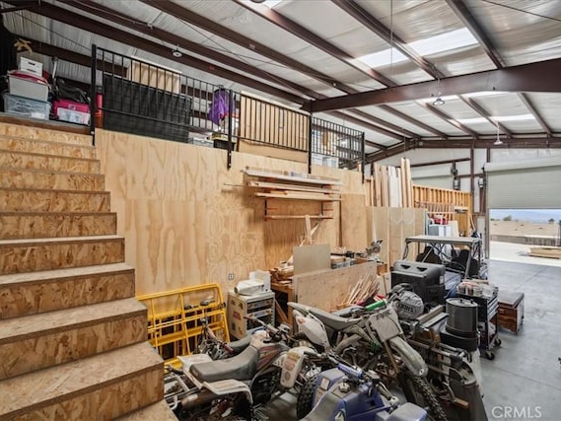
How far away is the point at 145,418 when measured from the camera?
1.59 meters

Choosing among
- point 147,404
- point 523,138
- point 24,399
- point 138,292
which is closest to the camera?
point 24,399

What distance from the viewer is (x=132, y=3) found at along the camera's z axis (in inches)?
161

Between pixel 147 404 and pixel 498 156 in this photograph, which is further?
pixel 498 156

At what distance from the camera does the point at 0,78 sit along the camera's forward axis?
427cm

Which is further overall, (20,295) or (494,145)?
(494,145)

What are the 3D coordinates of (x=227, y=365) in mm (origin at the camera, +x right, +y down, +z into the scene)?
(-401, 1179, 2240)

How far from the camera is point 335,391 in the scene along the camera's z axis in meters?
1.97

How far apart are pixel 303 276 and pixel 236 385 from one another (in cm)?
206

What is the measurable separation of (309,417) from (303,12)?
4.61 meters

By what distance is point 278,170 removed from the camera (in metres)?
4.88

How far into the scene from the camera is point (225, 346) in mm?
2668

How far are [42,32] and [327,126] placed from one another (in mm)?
5343

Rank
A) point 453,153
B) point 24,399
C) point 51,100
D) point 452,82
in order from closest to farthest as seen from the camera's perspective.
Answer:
1. point 24,399
2. point 51,100
3. point 452,82
4. point 453,153

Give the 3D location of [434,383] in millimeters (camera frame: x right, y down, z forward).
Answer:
(1447, 1620, 2716)

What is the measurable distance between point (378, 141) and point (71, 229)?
12009 millimetres

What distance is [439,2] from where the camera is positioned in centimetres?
360

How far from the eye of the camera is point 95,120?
323 centimetres

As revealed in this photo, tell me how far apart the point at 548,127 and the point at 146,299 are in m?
11.4

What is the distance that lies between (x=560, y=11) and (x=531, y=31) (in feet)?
1.46

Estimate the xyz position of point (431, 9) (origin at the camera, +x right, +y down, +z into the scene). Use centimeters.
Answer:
(195, -259, 374)

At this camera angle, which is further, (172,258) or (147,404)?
(172,258)

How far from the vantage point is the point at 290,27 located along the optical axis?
169 inches
